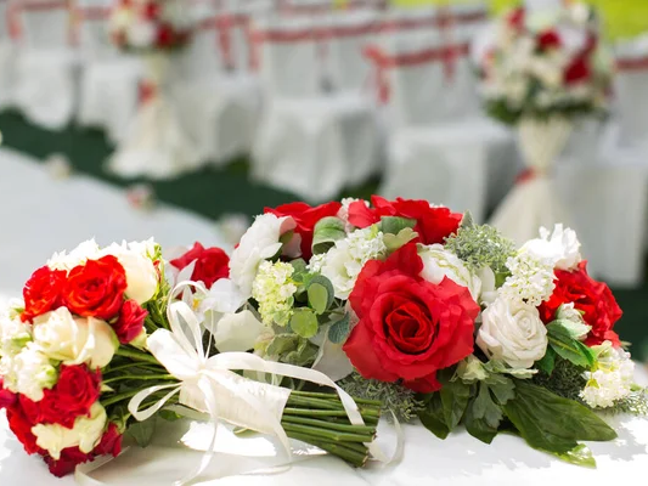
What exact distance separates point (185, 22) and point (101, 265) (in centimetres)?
505

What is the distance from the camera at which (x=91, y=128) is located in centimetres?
742

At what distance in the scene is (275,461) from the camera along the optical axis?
1.12 meters

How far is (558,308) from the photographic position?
4.05 ft

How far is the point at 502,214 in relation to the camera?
4.09 m

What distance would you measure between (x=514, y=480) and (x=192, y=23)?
5355mm

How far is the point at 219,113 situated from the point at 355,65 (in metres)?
1.08

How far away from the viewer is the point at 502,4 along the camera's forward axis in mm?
9180

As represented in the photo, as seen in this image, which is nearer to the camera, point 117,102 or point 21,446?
point 21,446

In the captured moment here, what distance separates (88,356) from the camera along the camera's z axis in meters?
1.03

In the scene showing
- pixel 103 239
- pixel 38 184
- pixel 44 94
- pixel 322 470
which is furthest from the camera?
pixel 44 94

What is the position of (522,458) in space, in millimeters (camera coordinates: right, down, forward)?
(270, 294, 1127)

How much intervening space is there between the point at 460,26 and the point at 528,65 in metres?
2.30

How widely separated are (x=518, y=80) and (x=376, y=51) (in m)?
1.47

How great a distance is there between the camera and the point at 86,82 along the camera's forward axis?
7222mm

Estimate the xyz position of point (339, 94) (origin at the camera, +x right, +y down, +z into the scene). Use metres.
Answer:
(0.11, -1.07, 5.95)

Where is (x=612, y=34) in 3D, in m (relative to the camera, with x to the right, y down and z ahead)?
(2.94, -2.13, 8.44)

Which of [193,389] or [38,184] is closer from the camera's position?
[193,389]

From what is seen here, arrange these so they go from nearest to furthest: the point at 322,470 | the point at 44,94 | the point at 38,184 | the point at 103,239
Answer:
the point at 322,470 → the point at 103,239 → the point at 38,184 → the point at 44,94

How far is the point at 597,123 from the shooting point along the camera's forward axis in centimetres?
420

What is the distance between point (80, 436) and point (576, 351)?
2.27 ft

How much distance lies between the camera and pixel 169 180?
5.90 m

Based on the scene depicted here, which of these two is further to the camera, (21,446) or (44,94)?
(44,94)
